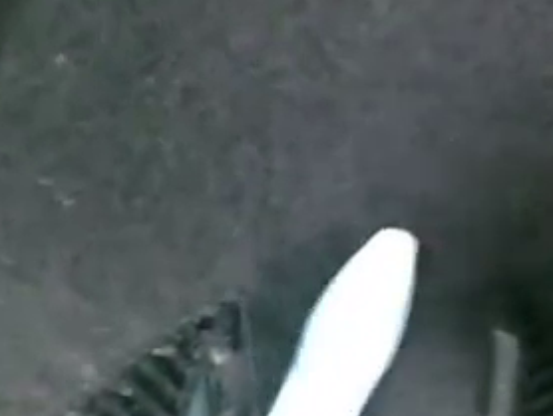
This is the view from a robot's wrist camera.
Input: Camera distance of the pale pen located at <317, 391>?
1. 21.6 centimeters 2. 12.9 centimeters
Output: 2
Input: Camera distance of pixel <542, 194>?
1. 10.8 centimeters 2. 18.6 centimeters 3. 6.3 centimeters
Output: 1
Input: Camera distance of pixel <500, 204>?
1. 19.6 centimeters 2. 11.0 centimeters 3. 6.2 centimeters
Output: 2
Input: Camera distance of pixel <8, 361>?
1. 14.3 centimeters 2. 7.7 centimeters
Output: 1
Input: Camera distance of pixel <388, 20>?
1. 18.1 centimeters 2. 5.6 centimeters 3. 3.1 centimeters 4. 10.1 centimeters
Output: 4
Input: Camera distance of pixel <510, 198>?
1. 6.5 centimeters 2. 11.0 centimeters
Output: 2
